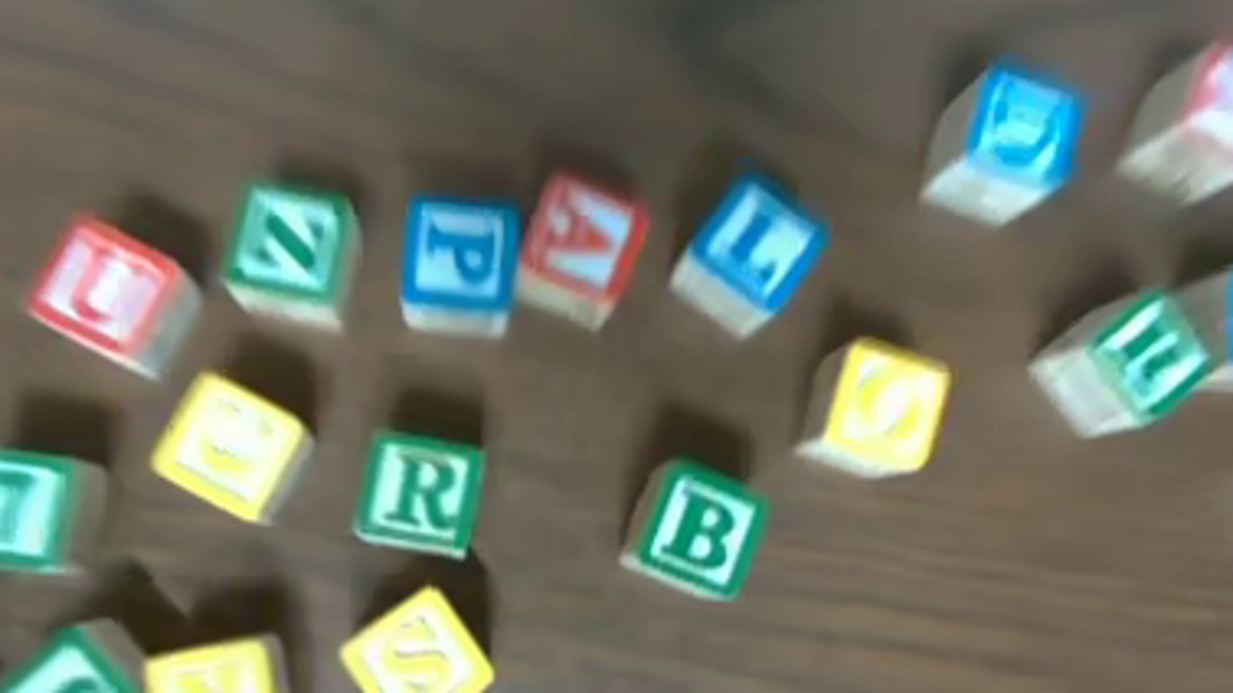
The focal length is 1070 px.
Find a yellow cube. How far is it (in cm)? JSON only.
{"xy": [220, 684], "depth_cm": 27.2}
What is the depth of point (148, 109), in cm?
31.8
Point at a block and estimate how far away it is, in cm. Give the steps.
Location: (233, 442)
Edges: (175, 417), (296, 483)
Apparent size = sqrt((296 - 175)**2 + (483 - 417)**2) = 138 px
True size ~ 3.6 cm
Depth = focal length * true size / apparent size = 1070 * 3.6 / 138 = 27.9 cm
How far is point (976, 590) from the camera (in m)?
0.323
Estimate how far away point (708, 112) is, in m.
0.332
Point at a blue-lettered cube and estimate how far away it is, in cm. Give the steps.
Location: (757, 243)
Edges: (707, 316), (791, 199)
Apparent size = sqrt((791 - 707)**2 + (316 - 199)**2) = 144 px
True size ~ 4.1 cm
Depth = focal length * true size / apparent size = 1070 * 4.1 / 144 = 30.5 cm
